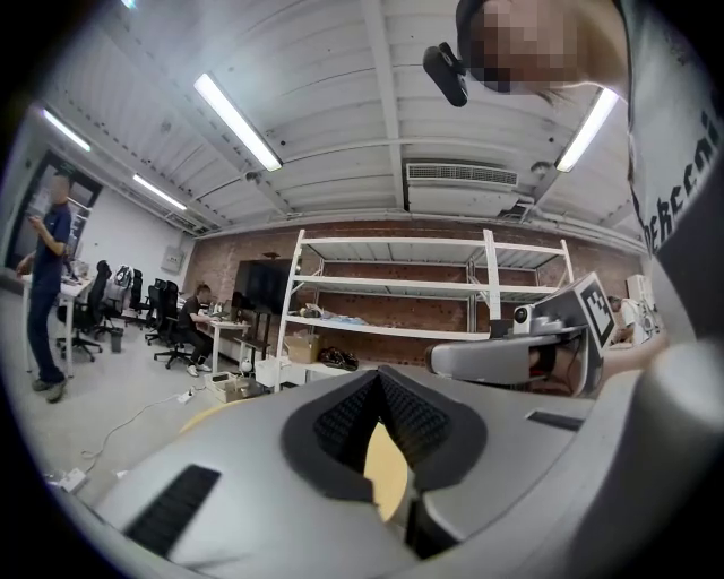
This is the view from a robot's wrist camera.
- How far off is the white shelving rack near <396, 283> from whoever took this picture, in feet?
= 4.7
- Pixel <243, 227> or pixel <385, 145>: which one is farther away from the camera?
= pixel <243, 227>
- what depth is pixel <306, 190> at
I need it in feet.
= 7.3
